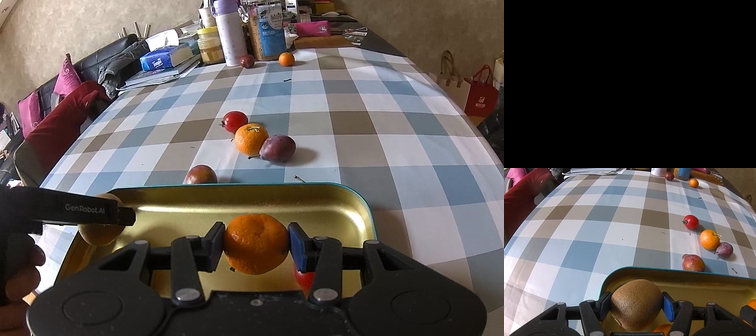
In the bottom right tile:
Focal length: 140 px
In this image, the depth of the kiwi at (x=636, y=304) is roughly 12 cm.
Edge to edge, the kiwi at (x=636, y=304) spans 6 cm.
